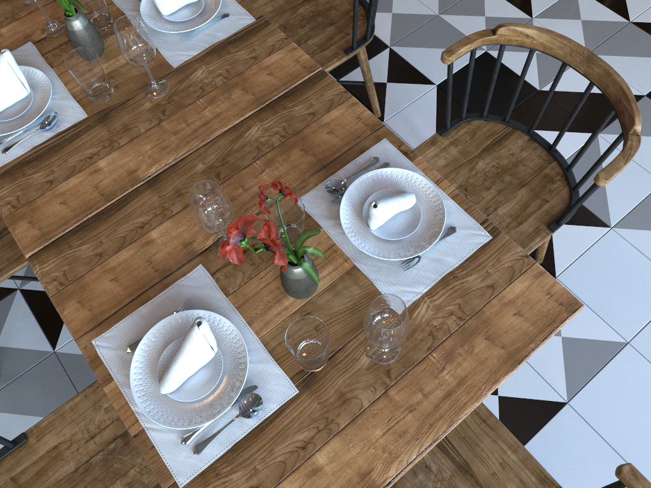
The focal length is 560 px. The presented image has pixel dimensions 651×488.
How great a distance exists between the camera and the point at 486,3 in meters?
2.64

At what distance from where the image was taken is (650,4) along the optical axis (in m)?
2.58

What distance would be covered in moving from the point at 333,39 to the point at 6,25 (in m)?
0.99

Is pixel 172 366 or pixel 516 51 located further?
pixel 516 51

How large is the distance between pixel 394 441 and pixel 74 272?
2.50 feet

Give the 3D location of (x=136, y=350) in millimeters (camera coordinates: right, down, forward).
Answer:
(-376, 259, 1119)

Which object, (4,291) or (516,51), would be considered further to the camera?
(516,51)

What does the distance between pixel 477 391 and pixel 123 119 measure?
105 cm

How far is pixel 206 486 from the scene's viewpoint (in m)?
1.01

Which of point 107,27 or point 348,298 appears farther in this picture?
point 107,27

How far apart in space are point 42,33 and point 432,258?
125 cm

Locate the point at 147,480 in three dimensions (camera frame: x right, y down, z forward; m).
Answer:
(-0.41, 0.60, 1.29)

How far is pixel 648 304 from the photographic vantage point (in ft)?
6.28

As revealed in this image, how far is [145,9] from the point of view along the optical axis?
160cm

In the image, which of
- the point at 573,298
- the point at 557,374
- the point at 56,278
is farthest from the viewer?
the point at 557,374

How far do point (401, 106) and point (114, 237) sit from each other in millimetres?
1454

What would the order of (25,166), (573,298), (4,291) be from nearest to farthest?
(573,298) < (25,166) < (4,291)

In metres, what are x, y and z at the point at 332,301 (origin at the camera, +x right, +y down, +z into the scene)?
(0.01, 0.17, 1.17)

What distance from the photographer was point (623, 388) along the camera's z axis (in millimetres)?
1789

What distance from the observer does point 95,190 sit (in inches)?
52.4

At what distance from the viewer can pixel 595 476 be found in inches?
65.9

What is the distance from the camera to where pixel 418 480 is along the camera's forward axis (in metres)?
1.26

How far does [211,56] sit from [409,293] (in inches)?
33.1
